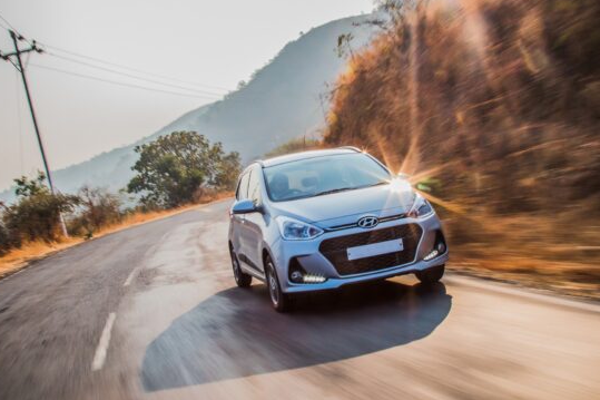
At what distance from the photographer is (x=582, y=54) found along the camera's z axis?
29.6ft

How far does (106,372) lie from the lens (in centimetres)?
565

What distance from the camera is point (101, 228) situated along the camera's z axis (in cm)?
3801

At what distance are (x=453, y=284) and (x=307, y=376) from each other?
110 inches

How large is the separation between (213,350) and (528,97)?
23.0ft

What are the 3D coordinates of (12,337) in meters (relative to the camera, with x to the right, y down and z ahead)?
(-3.84, 1.83, 8.18)

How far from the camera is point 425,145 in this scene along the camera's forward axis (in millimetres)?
13066

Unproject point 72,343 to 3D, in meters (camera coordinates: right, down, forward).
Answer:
(-2.69, 1.70, 7.23)

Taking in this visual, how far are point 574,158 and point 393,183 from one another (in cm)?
289

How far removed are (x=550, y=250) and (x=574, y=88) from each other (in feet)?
10.4

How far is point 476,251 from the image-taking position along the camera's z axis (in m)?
8.29

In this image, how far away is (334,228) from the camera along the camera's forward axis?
6.04 metres

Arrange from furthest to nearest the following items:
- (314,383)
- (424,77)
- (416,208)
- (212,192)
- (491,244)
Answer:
(212,192), (424,77), (491,244), (416,208), (314,383)

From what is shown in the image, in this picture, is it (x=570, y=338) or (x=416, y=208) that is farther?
(x=416, y=208)

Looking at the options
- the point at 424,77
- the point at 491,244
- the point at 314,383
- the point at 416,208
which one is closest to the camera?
the point at 314,383

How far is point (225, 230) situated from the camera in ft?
68.2

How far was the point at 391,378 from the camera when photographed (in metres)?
4.19

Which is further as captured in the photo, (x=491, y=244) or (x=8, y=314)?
(x=8, y=314)

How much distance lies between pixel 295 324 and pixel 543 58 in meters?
6.48

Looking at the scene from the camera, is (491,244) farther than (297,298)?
Yes

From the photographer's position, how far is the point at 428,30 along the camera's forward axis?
15.3m

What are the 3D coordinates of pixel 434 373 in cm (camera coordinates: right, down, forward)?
(91, 117, 413)

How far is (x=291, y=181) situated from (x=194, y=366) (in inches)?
115
